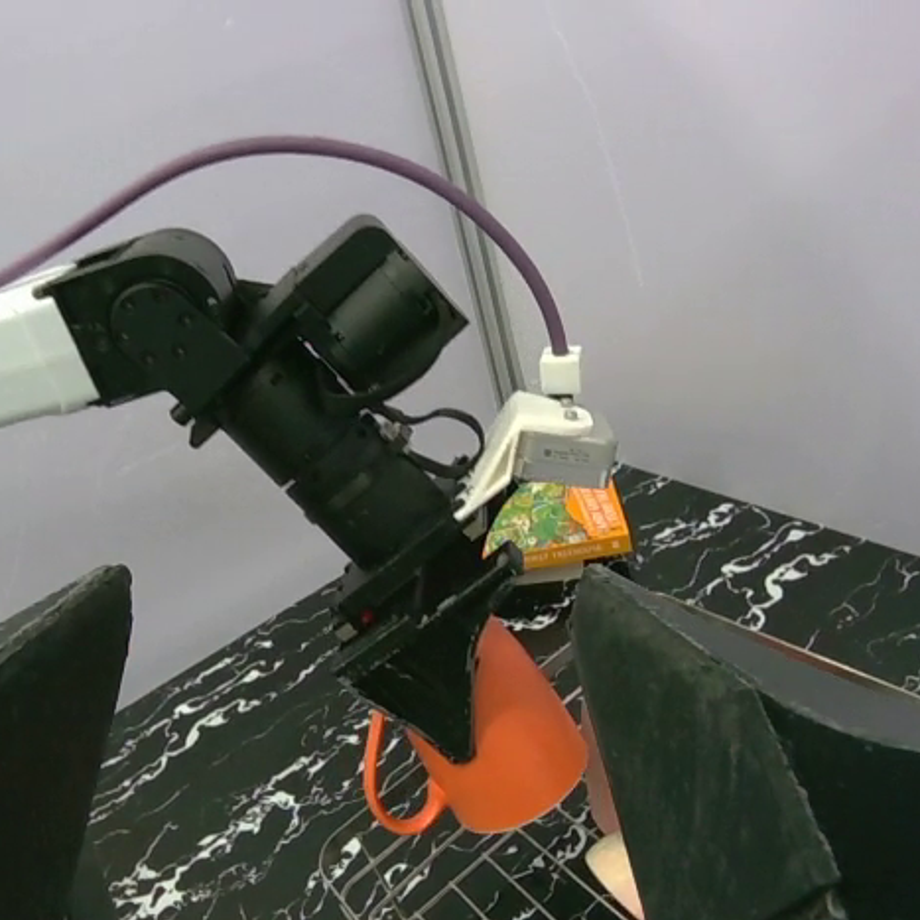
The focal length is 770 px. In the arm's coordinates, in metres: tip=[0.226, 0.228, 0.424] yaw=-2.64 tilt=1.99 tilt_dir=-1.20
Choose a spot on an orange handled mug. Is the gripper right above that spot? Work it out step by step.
Orange handled mug: pixel (526, 767)
Going straight down, the gripper lands: below the image
Offset right in the image ~ 0.025 m
Offset up in the image ~ 0.162 m
Image right, in the arm's axes = (cos(yaw), sin(yaw)) = (cos(-2.64), sin(-2.64)) = (-0.877, -0.481)
Image up, in the arm's axes = (-sin(yaw), cos(yaw)) = (0.481, -0.877)
Move = offset right * image right + offset up * image up = 0.025 * (-0.877, -0.481) + 0.162 * (0.481, -0.877) = (0.056, -0.154) m
New position = tip + move = (0.226, 0.228) + (0.056, -0.154) = (0.282, 0.074) m
Length of the move = sqrt(0.056**2 + (-0.154)**2) = 0.164 m
Lined up (within 0.02 m)? 0.164 >= 0.02, so no
